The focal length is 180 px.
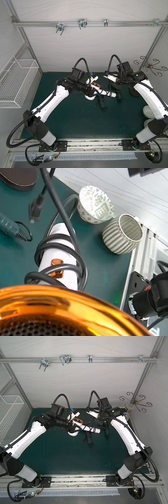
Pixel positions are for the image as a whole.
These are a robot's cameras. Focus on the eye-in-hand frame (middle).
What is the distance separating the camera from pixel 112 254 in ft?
1.94

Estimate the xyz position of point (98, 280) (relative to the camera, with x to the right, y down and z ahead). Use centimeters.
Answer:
(3.4, 7.2, 51.7)

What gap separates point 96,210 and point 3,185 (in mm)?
275

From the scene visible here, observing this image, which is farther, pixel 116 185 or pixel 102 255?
pixel 116 185

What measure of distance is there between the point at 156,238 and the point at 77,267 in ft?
1.96

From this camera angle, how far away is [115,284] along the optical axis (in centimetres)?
54.3

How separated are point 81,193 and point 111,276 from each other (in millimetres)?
237

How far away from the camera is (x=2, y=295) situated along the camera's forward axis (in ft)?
0.25

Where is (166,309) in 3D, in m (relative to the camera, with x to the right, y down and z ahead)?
(0.175, 0.122, 0.461)

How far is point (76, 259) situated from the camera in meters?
0.21

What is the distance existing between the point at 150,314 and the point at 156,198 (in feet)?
1.15

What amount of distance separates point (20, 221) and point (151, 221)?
1.541 ft

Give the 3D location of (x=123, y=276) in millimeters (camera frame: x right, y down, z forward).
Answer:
(105, 70, 570)

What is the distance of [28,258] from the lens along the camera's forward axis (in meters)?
0.43

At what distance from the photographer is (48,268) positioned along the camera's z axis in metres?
0.19

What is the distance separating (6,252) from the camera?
40.2 centimetres

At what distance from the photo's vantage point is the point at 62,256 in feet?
0.69

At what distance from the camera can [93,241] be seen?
57.3 cm

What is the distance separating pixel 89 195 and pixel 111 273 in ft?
0.73
